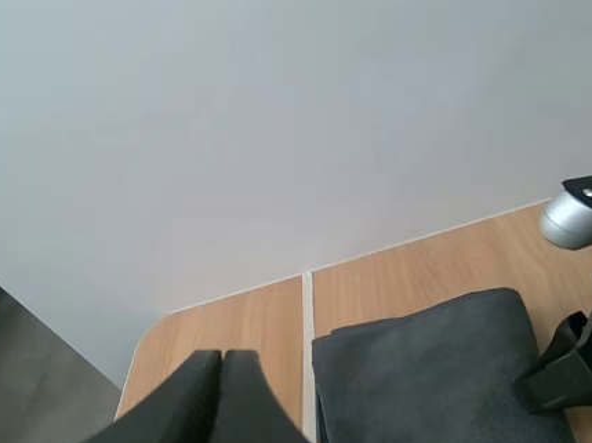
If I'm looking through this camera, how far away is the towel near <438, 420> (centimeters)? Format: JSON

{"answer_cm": 37.5}

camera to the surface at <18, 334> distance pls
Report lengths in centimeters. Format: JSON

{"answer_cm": 217.3}

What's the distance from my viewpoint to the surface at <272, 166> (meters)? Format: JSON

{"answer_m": 0.505}

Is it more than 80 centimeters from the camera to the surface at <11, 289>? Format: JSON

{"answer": false}

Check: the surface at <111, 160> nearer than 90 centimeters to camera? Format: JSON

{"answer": true}

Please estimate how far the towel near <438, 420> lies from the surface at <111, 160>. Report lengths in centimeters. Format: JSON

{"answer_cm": 35.8}

